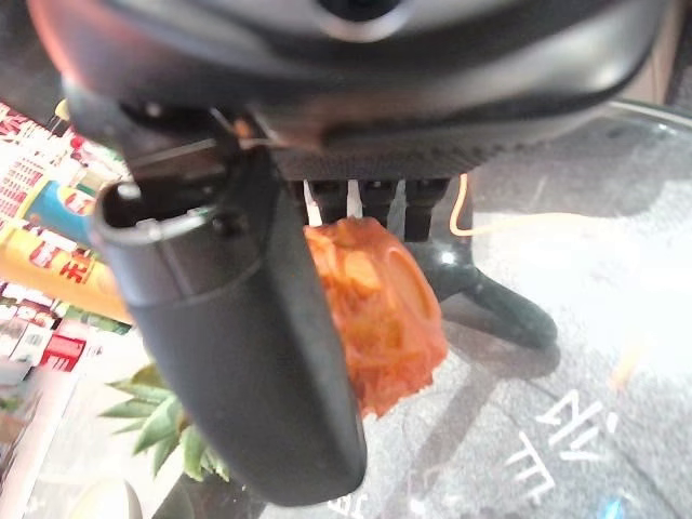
From the look of it, pixel (x=341, y=394) is seven centimetres from the camera.
The camera is separated from pixel (x=38, y=241) by thirty-seven centimetres.
The straight-line distance between pixel (x=195, y=118) and pixel (x=38, y=241) is forty-five centimetres.
The photo places pixel (x=468, y=147) at a depth of six centimetres.
Between pixel (x=469, y=70) and pixel (x=260, y=476), the one that lies farther from the camera is pixel (x=260, y=476).
Pixel (x=195, y=118) is at a depth of five centimetres.
